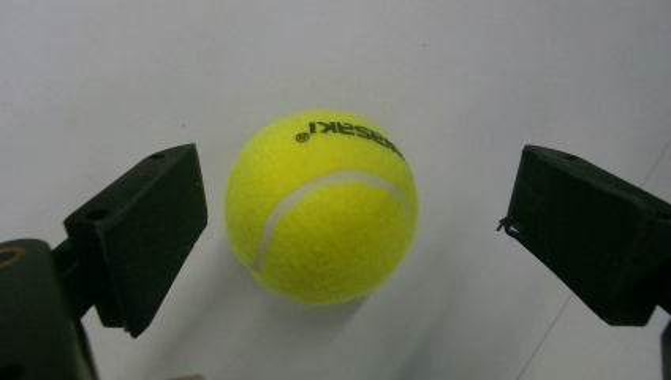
For a two-finger grasp, how wide is the bright yellow tennis ball (centimeters)?
Answer:
5.9
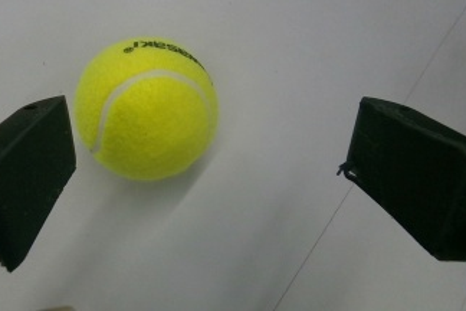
For a two-finger grasp, how wide is the ball (centimeters)?
Answer:
6.2
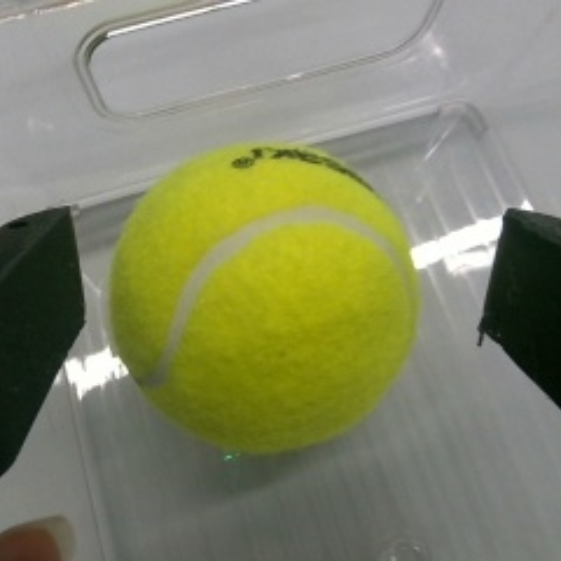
For a two-finger grasp, how wide is the yellow tennis ball (centimeters)?
Answer:
5.9
